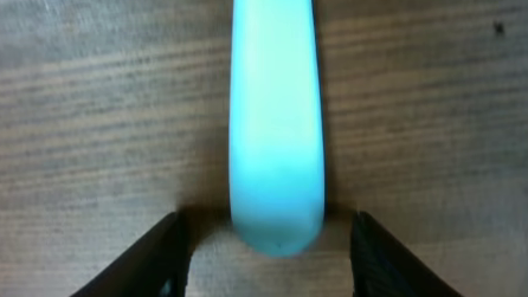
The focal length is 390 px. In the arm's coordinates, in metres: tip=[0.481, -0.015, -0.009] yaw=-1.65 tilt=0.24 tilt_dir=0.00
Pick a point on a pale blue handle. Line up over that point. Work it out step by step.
Pale blue handle: pixel (275, 107)
Going straight down, the gripper lands at: (267, 230)
Gap right in the image ~ 0.002 m
Gap up in the image ~ 0.032 m
Image right, in the arm's axes = (cos(yaw), sin(yaw)) = (cos(-1.65), sin(-1.65)) = (-0.079, -0.997)
Image up, in the arm's axes = (-sin(yaw), cos(yaw)) = (0.997, -0.079)
Move = gap right * image right + gap up * image up = 0.002 * (-0.079, -0.997) + 0.032 * (0.997, -0.079) = (0.032, -0.005) m
Goal = tip + move = (0.481, -0.015) + (0.032, -0.005) = (0.513, -0.020) m
Distance to move = sqrt(0.032**2 + (-0.005)**2) = 0.032 m
Lined up already (within 0.02 m)? 0.032 >= 0.02, so no
